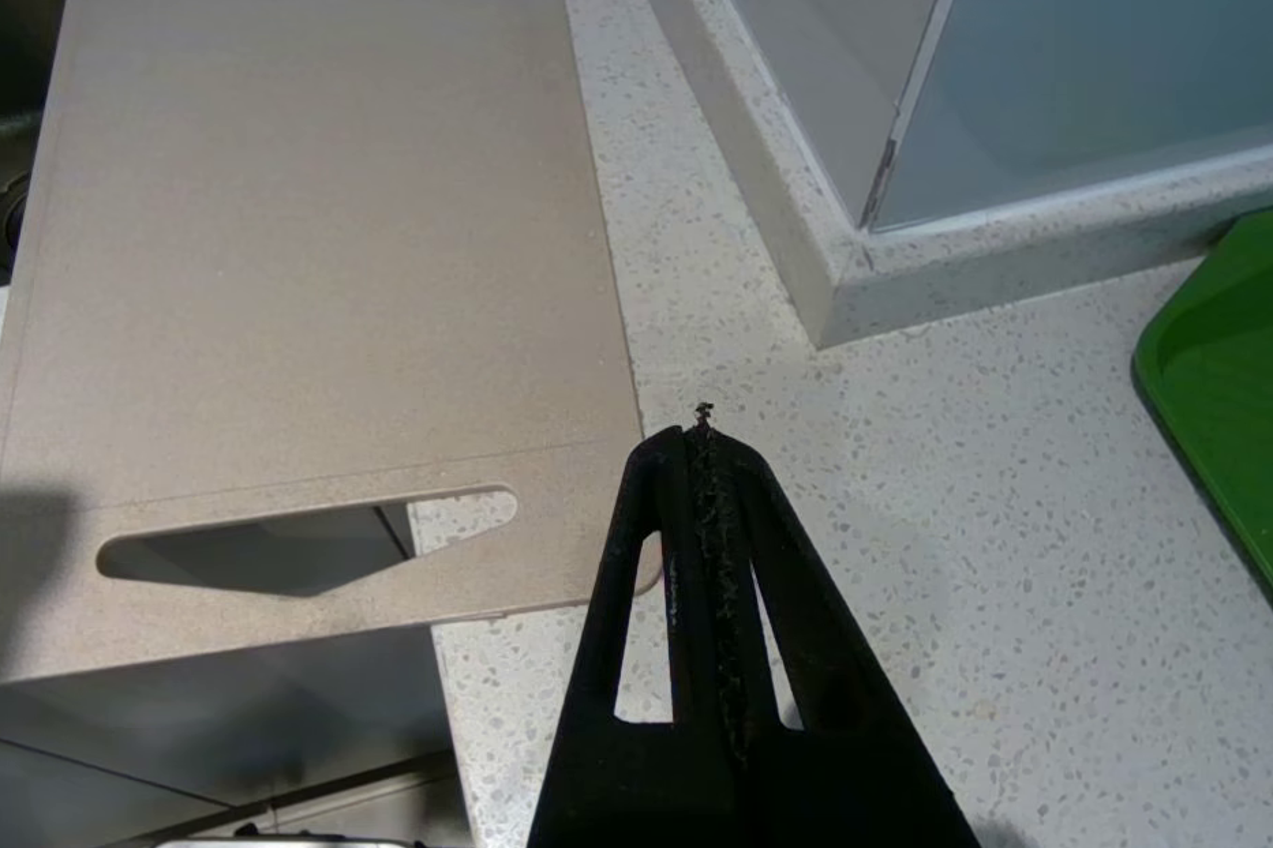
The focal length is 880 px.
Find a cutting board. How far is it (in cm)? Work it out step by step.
Pixel: (313, 333)
Opposite edges: (2, 340), (624, 340)
Span in pixels = 624 − 2 = 622 px
Actual span ≈ 25.2 cm
Distance = focal length × actual span ÷ span in pixels = 880 × 25.2 ÷ 622 = 35.7 cm
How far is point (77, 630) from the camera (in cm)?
30.8
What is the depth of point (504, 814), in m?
0.278
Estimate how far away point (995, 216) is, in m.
0.321
